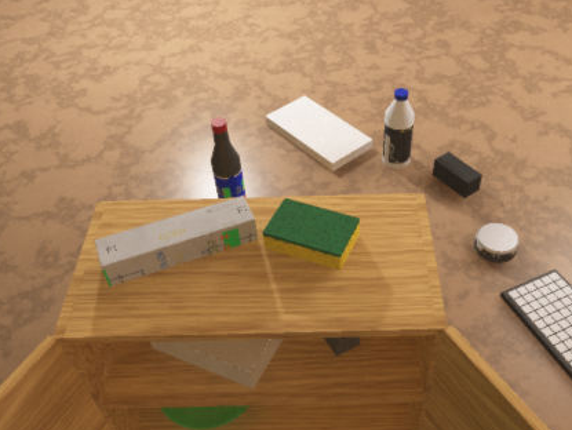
Q: Along the viewing direction, how far away is the box near <175, 240>? A rough figure will do.
A: about 81 cm
Q: Along the viewing direction, how far away is the can near <496, 243>? A rough figure will do.
A: about 122 cm
Q: Along the viewing direction, how far away is the point at <90, 429>? A rough figure will do.
A: about 88 cm
